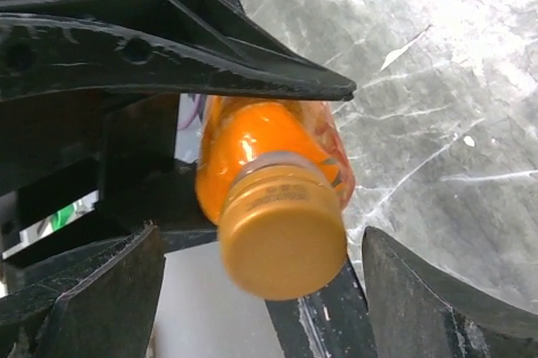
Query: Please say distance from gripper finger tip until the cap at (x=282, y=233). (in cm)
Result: 1.8 centimetres
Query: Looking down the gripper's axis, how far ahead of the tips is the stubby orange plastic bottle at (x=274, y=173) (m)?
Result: 0.009 metres
